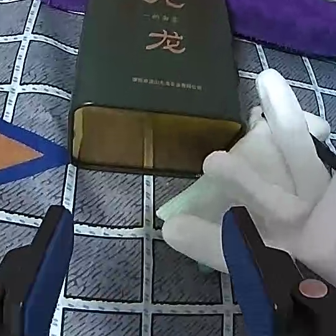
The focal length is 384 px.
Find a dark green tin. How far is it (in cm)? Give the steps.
Position in the image: (157, 60)
Edges: (78, 56), (237, 70)
Size in pixels = √((237 − 78)² + (70 − 56)²) = 160 px
Actual size ≈ 7.5 cm
Distance = focal length × actual size / size in pixels = 384 × 7.5 / 160 = 18.0 cm
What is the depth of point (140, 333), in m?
0.16
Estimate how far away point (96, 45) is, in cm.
17.1
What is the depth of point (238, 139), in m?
0.18
